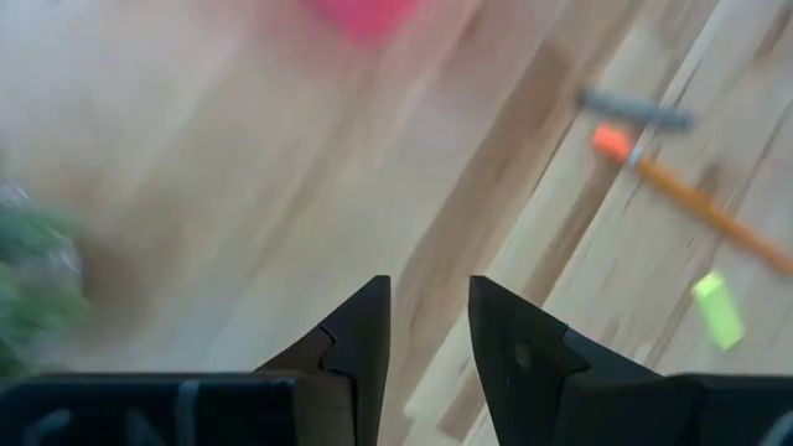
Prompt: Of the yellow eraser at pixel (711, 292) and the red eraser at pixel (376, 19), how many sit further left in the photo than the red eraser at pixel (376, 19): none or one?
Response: None

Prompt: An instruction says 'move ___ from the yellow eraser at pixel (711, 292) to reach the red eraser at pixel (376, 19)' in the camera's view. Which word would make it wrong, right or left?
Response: Right

